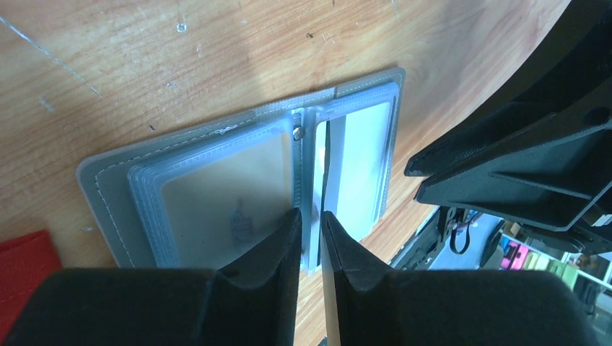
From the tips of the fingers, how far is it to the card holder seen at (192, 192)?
6.2 cm
